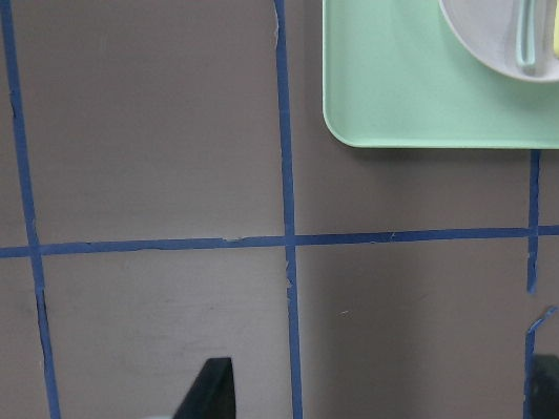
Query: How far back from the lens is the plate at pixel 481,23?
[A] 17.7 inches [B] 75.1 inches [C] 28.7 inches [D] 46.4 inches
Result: A
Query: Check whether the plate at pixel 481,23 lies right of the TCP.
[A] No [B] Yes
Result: B
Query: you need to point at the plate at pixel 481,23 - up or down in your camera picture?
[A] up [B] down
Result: A
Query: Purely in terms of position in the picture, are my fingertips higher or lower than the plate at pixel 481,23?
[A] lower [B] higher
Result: A
